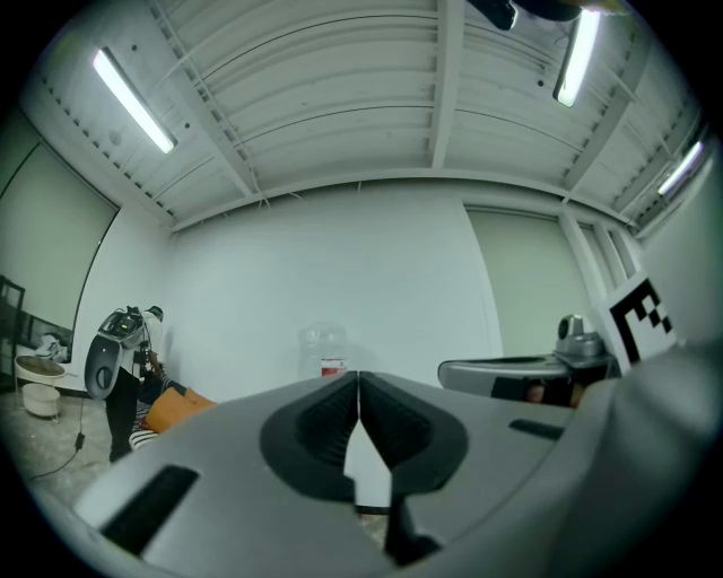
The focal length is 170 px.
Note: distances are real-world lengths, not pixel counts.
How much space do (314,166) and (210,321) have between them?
180.4cm

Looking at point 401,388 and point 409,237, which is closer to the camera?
point 401,388

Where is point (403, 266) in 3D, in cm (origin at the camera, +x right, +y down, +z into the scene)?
(30.8, -16.8, 120.6)

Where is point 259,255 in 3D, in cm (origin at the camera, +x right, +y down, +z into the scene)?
(-95.5, -32.3, 144.1)

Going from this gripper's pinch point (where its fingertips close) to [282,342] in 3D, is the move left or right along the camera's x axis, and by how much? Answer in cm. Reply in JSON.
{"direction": "left", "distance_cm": 56.5}

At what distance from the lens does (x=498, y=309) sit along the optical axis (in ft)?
3.752

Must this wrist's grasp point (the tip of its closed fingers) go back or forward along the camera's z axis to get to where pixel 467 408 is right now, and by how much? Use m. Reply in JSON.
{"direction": "back", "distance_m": 0.055}

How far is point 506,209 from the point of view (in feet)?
4.842

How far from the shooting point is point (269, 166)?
4.592ft

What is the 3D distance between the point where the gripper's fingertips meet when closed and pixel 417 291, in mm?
1085

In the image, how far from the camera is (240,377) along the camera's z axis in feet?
3.473

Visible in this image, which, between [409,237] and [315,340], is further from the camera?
[409,237]

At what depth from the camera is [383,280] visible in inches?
46.81

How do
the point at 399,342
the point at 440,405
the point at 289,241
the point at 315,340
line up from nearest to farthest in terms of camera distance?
the point at 440,405
the point at 315,340
the point at 399,342
the point at 289,241

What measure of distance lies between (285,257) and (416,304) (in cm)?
112.3

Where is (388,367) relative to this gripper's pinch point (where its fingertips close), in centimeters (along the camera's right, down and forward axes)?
(15.5, 42.0, 86.9)

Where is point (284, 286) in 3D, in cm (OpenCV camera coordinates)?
(-61.3, -3.1, 128.3)

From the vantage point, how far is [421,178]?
154.3 centimetres

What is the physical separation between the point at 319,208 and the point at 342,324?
1160mm

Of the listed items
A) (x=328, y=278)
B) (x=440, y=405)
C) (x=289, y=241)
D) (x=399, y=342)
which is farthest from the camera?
(x=289, y=241)

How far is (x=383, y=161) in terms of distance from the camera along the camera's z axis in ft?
4.625

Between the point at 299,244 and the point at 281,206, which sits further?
the point at 281,206

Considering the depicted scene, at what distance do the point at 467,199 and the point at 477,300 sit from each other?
111.7 cm

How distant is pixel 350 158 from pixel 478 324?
1.774 m

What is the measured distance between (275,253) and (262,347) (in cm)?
81.1

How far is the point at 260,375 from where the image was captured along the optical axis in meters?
1.051

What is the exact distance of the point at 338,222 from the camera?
1.444 meters
